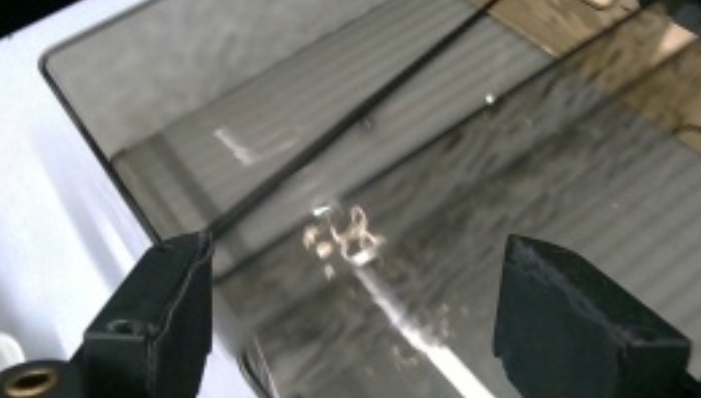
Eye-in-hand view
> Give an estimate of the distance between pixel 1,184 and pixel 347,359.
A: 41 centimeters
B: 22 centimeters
B
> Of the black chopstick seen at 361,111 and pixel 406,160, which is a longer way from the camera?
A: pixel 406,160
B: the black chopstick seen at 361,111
B
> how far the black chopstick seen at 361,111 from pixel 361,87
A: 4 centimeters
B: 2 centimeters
B
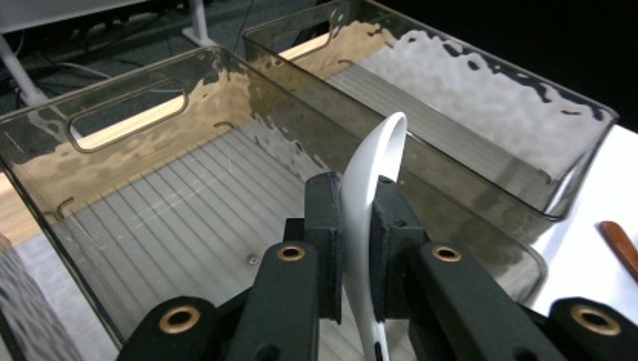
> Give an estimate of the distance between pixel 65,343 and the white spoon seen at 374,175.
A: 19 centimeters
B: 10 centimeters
A
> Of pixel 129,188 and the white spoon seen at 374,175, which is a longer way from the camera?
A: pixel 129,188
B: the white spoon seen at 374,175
A
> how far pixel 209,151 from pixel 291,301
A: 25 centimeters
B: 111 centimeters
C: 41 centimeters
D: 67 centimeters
A
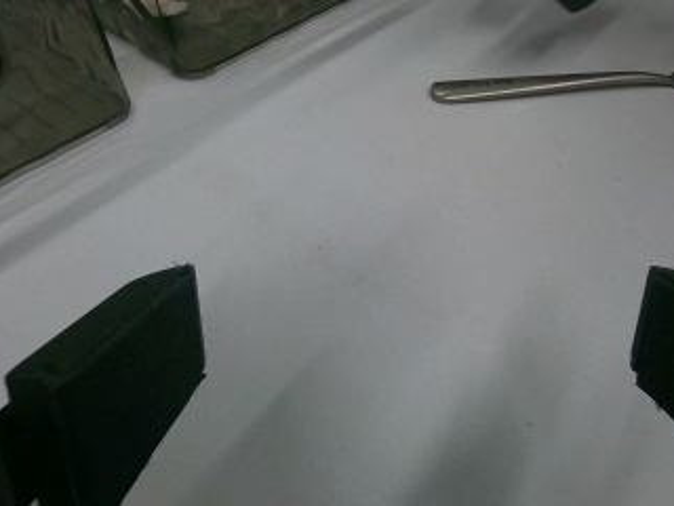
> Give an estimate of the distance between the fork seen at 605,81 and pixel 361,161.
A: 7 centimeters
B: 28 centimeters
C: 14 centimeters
C
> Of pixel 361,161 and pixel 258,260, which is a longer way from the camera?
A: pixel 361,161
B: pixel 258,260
A
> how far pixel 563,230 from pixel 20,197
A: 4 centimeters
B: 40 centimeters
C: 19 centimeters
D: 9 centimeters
C
